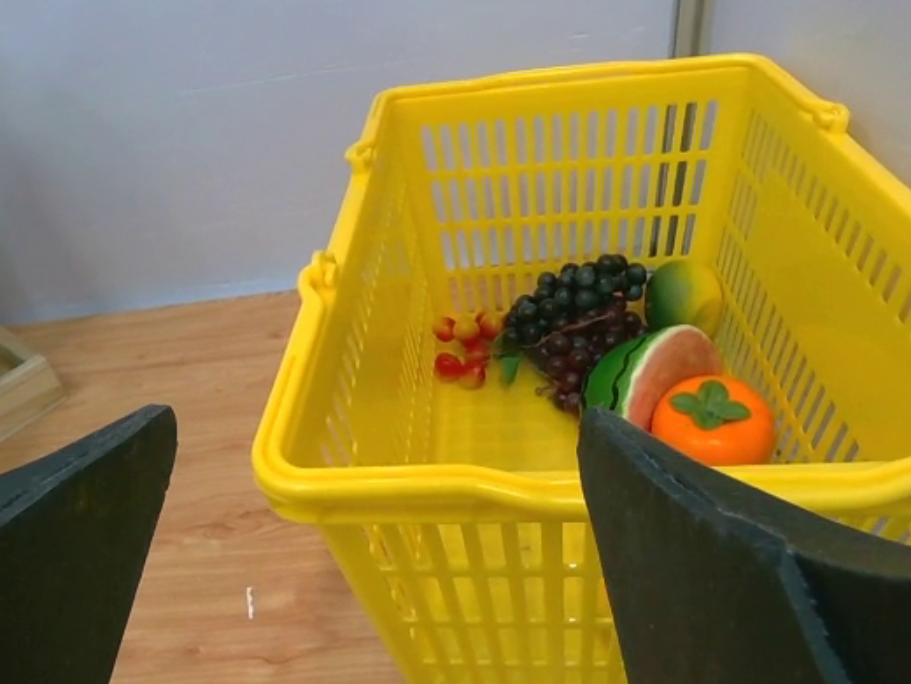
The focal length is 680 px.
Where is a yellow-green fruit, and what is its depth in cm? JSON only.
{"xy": [682, 292], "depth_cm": 58.8}
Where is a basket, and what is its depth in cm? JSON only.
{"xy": [437, 488], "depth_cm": 23.5}
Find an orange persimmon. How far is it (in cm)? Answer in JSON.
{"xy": [710, 418], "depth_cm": 47.4}
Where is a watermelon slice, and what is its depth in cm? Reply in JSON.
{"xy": [640, 370], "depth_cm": 50.6}
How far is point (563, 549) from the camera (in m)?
0.273
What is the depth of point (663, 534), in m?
0.102
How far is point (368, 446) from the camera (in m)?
0.376
